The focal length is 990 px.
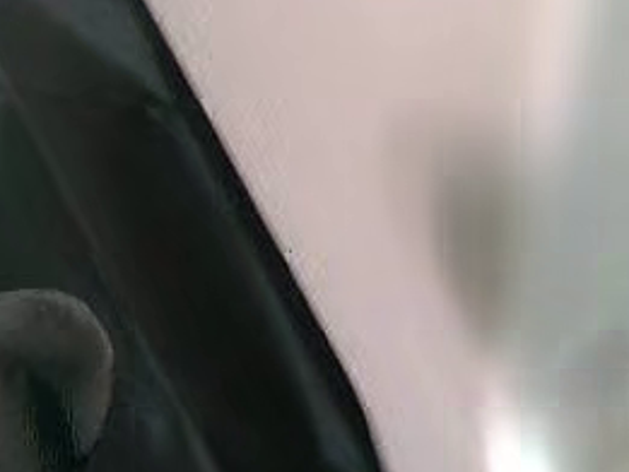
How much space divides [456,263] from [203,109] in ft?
0.553

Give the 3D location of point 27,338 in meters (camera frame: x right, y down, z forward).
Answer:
(-0.025, 0.009, 0.085)

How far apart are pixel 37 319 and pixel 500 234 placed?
0.187ft

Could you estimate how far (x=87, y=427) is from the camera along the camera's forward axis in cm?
9.3

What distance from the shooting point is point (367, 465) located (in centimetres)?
20.3

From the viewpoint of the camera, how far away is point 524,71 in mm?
105

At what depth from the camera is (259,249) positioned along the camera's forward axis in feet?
0.817

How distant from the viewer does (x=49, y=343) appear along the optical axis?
87mm

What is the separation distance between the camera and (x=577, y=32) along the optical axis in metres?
0.099

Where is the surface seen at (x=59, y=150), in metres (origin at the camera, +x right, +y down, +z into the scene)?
(-0.072, -0.024, 0.275)

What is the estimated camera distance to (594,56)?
0.101 meters

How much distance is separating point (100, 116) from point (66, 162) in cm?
2.5

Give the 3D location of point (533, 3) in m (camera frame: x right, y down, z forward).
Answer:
(0.022, -0.024, 0.100)

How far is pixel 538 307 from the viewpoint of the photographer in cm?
12.1

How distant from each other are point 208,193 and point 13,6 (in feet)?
0.415

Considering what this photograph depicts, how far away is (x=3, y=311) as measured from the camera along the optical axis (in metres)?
0.088
